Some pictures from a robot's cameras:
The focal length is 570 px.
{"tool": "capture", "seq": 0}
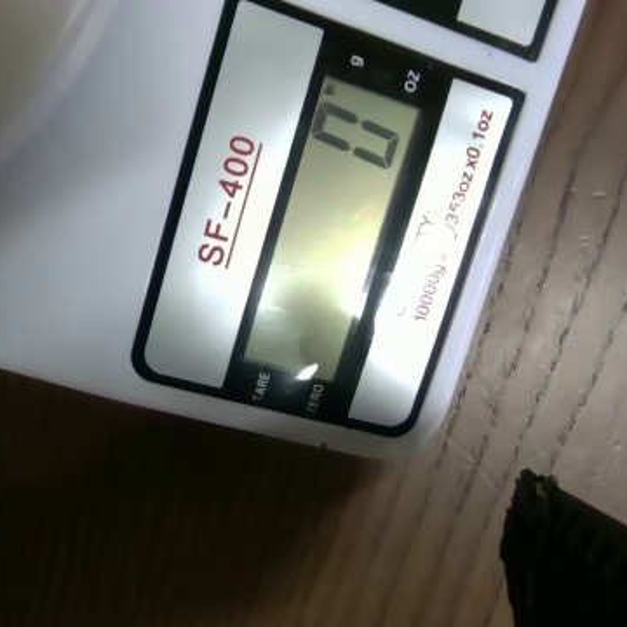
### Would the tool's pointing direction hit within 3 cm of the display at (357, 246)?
No.

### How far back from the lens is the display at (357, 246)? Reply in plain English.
It's roughly 10.3 cm from the lens.

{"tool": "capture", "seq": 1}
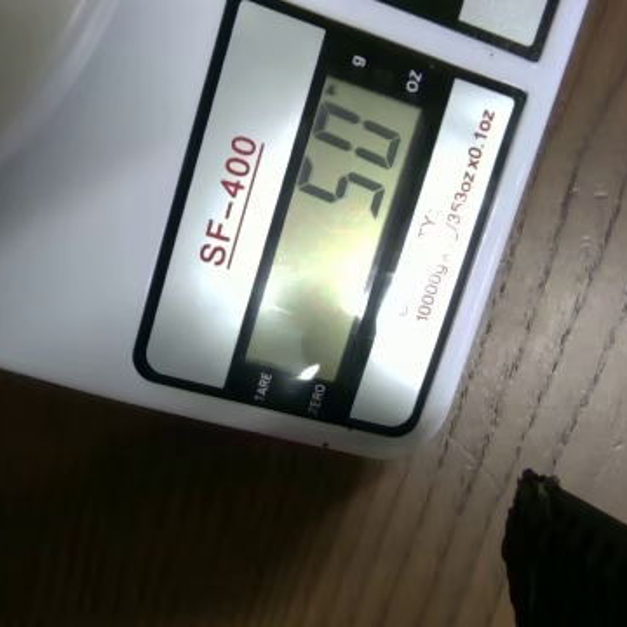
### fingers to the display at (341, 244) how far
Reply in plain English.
About 5.0 cm.

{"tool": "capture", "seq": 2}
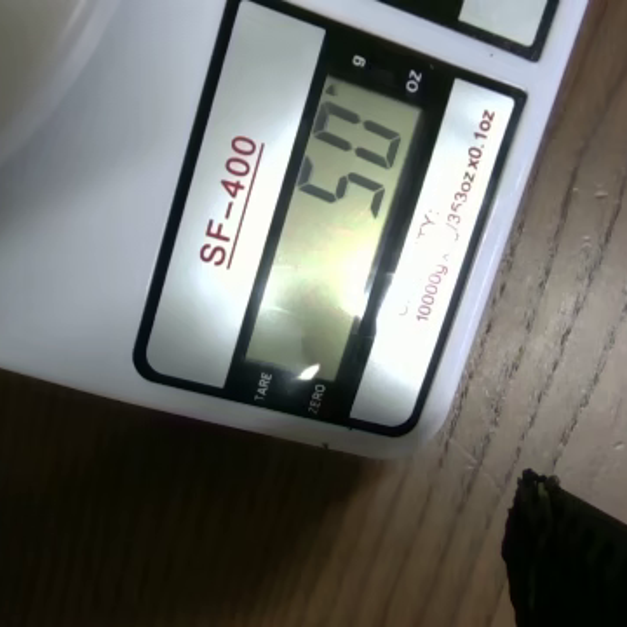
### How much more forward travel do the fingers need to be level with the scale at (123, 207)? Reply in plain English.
I'd say 2.3 cm.

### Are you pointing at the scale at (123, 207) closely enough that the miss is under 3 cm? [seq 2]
No.

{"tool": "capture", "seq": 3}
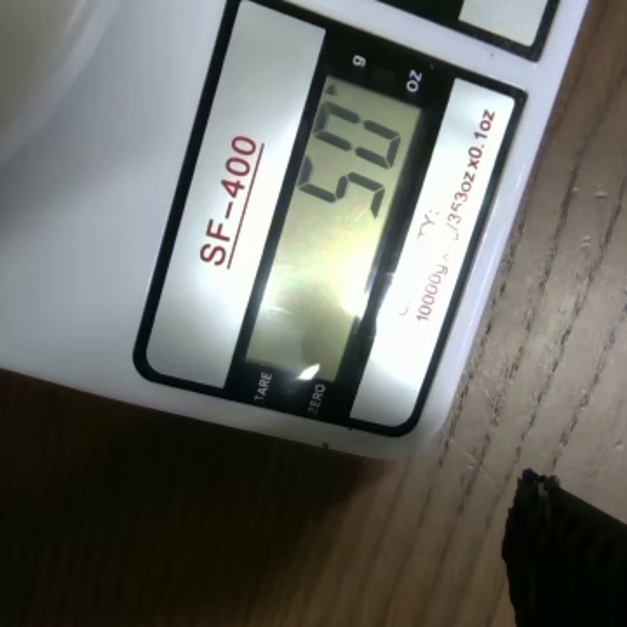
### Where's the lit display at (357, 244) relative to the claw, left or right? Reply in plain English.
Confirmed: right.

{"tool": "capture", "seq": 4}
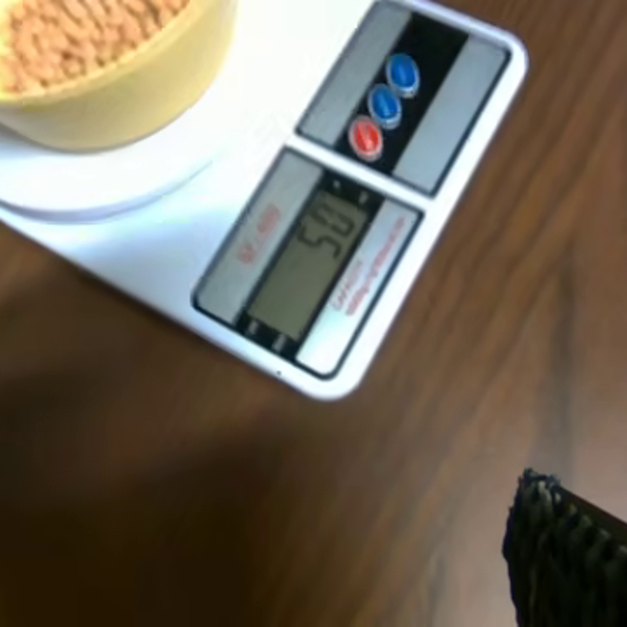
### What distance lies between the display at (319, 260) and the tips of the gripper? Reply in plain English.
About 11.5 cm straight-line.

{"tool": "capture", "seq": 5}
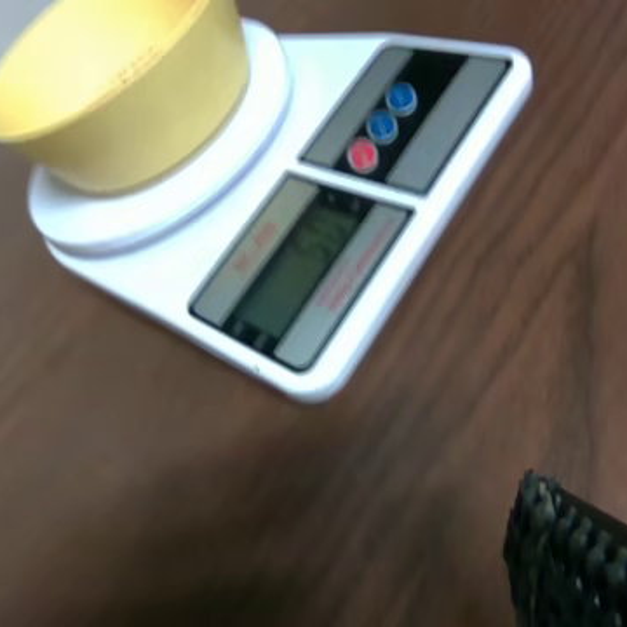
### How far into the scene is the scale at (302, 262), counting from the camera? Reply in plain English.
19.6 cm, roughly.

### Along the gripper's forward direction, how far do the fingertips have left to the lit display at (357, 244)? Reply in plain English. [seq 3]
Looks like 2.7 cm.

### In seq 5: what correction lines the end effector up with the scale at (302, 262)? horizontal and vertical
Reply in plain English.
The move is 1.9 cm right and 0.2 cm up.

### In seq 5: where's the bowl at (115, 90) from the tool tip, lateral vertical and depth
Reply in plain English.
Roughly 4.3 cm left, 5.7 cm up and 12.9 cm forward.

